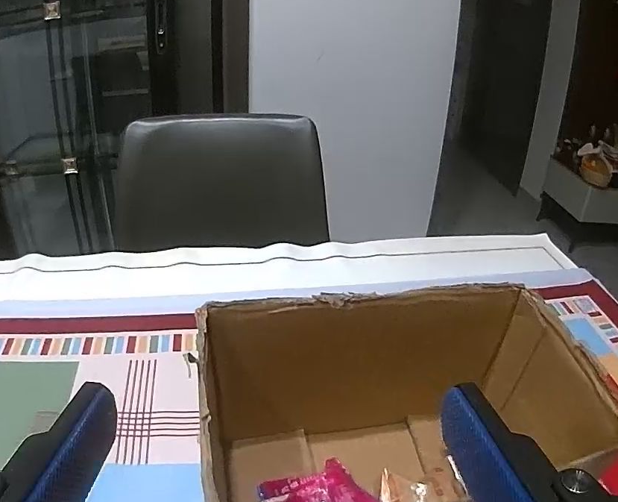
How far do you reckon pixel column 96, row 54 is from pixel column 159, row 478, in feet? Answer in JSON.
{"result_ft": 4.1}
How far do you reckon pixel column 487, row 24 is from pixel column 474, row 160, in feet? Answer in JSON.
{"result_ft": 3.4}
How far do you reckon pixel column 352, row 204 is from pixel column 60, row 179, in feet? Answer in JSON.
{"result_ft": 3.2}
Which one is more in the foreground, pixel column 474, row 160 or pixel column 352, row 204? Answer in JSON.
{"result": "pixel column 352, row 204"}
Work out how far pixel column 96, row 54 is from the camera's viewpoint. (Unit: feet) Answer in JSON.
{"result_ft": 3.8}
